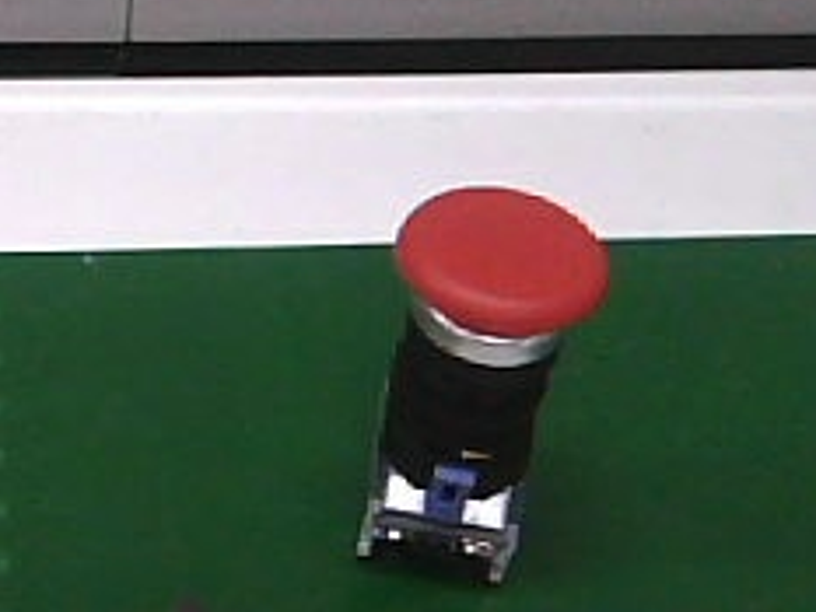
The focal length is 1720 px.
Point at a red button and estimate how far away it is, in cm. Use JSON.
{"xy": [499, 257], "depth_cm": 30.8}
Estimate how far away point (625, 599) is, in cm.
35.0
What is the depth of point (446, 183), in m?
0.557
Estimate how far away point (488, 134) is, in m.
0.579
